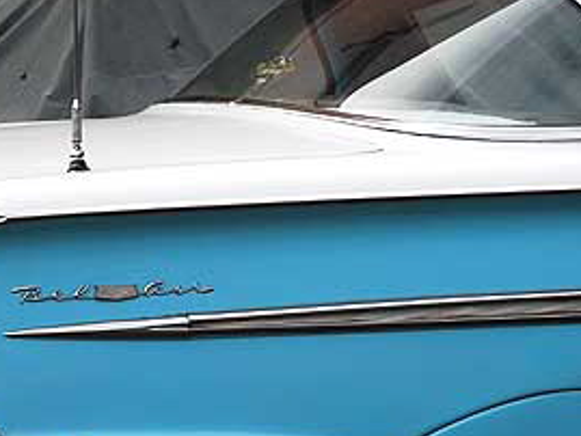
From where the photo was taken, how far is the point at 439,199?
22.8ft

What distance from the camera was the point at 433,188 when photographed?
694 cm

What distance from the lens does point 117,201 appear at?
21.9 feet

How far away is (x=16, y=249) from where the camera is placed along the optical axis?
6.62 meters

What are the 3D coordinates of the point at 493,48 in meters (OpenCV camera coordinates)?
(0.42, -0.35, 7.51)

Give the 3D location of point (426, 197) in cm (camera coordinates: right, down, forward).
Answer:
(26, -4, 693)

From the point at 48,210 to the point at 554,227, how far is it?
1051 millimetres

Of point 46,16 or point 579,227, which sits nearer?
point 579,227

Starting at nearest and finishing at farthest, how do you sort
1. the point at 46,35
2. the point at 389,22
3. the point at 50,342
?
the point at 50,342 → the point at 389,22 → the point at 46,35

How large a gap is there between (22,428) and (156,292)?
36 centimetres

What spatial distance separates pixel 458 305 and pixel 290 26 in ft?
5.39

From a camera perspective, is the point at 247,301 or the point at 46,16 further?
the point at 46,16

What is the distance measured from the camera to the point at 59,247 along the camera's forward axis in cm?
666

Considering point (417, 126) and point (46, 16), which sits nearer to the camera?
point (417, 126)

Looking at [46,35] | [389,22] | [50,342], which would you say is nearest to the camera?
[50,342]

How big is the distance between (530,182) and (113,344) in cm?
92

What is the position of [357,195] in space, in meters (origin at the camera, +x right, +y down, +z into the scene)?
(0.13, -0.04, 6.88)

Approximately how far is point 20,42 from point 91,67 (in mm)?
374

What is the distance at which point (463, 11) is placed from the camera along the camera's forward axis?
25.2 ft

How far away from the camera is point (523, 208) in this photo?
7.02m

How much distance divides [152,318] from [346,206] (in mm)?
457

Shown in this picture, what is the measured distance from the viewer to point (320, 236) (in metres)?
6.87

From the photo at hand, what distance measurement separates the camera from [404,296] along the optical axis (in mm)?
6921
